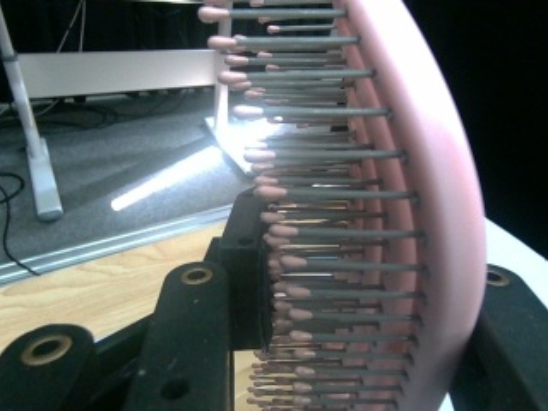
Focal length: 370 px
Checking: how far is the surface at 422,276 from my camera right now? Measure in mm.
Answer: ~61 mm
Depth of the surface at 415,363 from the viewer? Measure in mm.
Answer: ~67 mm
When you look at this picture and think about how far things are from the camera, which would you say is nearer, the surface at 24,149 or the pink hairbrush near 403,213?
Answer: the pink hairbrush near 403,213
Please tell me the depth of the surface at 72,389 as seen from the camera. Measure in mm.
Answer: ~51 mm
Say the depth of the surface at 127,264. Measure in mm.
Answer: ~347 mm
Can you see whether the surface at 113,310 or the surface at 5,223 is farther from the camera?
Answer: the surface at 5,223
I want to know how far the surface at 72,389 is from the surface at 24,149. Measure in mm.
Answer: ~1767 mm
